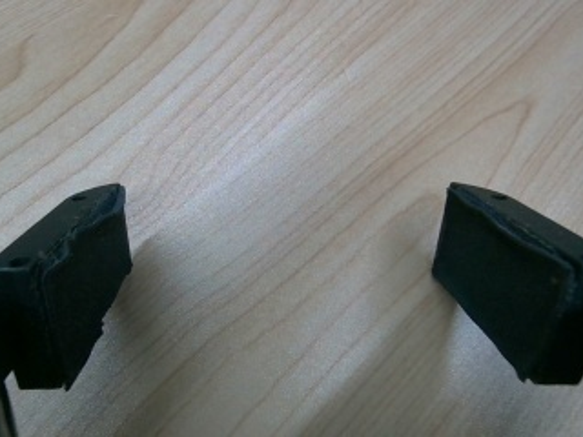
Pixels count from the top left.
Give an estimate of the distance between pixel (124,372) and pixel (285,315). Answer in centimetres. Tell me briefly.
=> Going straight from pixel (124,372) to pixel (285,315) covers 4.0cm.
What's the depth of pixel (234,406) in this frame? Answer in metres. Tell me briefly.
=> The range from the camera to pixel (234,406) is 0.088m.
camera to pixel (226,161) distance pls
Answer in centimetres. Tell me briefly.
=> The distance between the lens and pixel (226,161) is 11.2cm.
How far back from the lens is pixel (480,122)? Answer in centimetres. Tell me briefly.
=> Measured from the camera, pixel (480,122) is 12.7cm away.
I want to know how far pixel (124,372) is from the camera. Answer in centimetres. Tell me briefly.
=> The estimated depth of pixel (124,372) from the camera is 8.8cm.
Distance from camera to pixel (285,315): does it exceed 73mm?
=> yes
